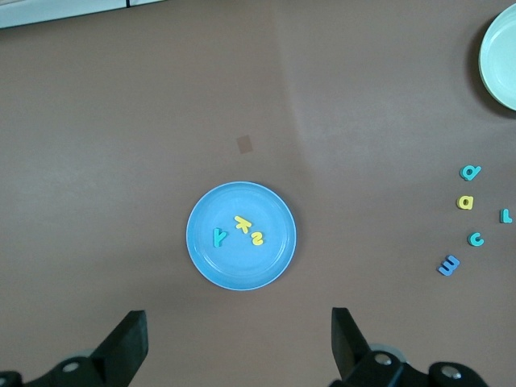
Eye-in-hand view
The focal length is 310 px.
Could you tell me the width of the blue plate at (x=242, y=266)? Roughly is fine. 20 cm
Report the depth value at the blue plate at (x=242, y=266). Roughly is fine. 58 cm
